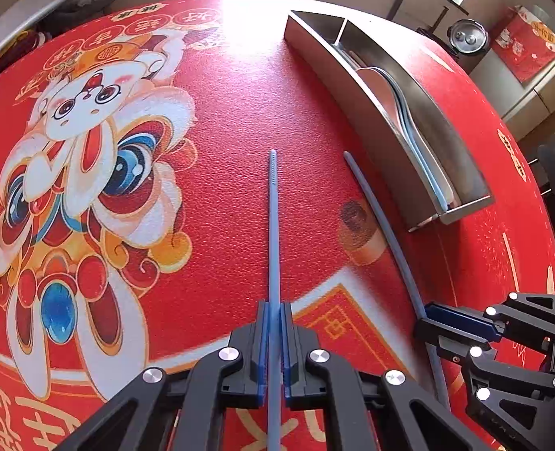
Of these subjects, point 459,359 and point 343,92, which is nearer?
point 459,359

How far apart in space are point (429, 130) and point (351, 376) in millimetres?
230

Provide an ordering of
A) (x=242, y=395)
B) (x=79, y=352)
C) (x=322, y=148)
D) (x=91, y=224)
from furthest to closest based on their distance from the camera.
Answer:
(x=322, y=148), (x=91, y=224), (x=79, y=352), (x=242, y=395)

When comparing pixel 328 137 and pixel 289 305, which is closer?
pixel 289 305

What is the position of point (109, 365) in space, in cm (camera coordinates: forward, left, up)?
(9.8, 9.5, -7.6)

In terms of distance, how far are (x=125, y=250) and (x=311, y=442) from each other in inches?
6.23

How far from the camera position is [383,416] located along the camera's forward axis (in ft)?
0.181

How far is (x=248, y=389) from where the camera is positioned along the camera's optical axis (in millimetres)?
65

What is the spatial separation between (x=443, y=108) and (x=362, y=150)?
0.685 ft

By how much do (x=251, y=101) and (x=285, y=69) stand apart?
68 mm

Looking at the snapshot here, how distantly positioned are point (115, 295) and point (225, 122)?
13.9 cm

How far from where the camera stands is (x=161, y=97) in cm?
17.1

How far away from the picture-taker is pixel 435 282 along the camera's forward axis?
0.153m

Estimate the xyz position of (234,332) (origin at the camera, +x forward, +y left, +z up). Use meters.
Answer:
(0.093, 0.017, -0.043)

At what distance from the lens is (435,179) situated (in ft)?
0.558

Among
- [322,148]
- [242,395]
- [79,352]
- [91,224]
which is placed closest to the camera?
[242,395]

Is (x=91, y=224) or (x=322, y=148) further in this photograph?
(x=322, y=148)

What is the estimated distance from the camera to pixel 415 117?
0.206 m

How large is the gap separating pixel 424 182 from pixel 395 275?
64 mm

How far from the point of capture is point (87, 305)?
0.351ft

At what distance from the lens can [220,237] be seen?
0.137 meters

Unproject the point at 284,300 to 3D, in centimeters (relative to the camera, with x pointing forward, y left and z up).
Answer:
(13.1, -0.4, -4.1)

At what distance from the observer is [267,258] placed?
0.138m
